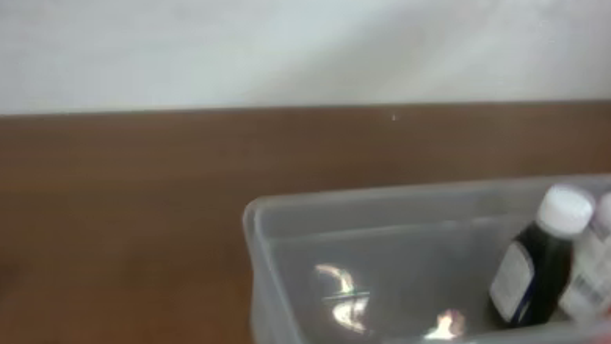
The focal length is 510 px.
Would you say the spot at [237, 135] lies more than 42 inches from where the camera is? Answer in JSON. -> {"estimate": false}
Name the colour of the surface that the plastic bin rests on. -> Brown
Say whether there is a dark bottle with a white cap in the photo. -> Yes, there is.
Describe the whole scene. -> A translucent plastic bin sits on a brown surface, with a dark, white-capped bottle and another white-topped item at its right side. Behind the surface is a pale, plain background. The image is somewhat blurry, and bright reflections show inside the bin.
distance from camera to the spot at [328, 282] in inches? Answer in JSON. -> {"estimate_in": 15.0}
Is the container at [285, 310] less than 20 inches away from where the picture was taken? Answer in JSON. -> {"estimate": true}
